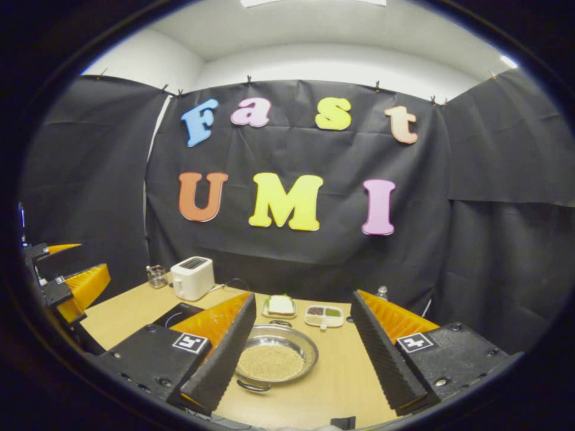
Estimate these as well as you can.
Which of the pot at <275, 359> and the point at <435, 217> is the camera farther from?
the point at <435, 217>
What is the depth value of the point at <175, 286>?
25.8 inches
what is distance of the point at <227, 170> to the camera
39.7 inches
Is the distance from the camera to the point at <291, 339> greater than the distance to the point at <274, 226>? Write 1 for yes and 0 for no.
0
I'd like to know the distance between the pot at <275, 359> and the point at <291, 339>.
3.9 inches
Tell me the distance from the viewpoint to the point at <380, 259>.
34.8 inches
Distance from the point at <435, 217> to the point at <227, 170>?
45.8 inches
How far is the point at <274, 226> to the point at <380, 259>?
23.2 inches
